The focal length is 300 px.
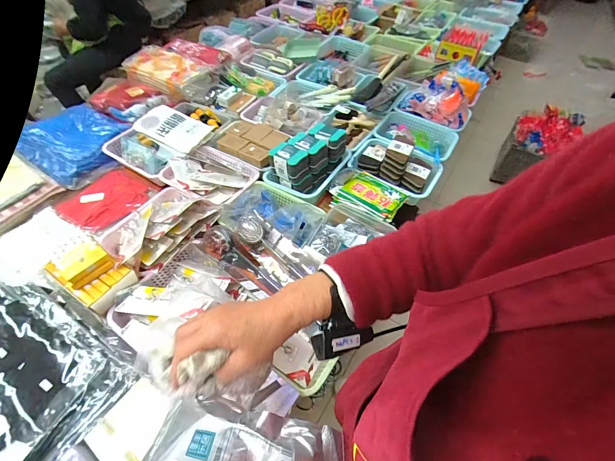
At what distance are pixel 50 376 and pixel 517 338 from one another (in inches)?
32.03

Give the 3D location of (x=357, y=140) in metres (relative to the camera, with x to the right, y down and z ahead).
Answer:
(0.200, -0.361, 1.220)

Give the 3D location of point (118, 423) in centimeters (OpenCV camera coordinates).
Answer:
(-37.4, 38.2, 60.3)

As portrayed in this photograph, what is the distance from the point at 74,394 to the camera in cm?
60.7

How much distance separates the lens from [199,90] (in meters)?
1.412

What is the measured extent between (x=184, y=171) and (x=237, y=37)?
4.063 feet

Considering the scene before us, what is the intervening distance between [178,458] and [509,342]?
0.866ft

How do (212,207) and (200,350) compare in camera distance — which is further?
(212,207)

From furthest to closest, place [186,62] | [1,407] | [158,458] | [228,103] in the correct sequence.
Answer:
[186,62] > [228,103] > [1,407] > [158,458]

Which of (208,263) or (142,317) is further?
(208,263)

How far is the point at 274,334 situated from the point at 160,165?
103.9 cm

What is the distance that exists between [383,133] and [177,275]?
0.927 m

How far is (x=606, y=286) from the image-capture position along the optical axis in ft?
0.464

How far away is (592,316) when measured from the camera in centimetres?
14.6

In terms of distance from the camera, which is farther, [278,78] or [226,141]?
[278,78]

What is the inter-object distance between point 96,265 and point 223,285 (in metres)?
0.332

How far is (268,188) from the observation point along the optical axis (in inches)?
41.13

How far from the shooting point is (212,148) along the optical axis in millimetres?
1194

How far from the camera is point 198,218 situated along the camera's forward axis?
2.941ft

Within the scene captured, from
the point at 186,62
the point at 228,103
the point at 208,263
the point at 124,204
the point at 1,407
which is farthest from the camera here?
the point at 186,62

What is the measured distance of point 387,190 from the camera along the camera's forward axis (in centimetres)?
99.5

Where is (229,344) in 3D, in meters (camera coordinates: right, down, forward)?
(-0.078, 0.114, 0.305)

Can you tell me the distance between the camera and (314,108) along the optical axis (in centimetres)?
140.0
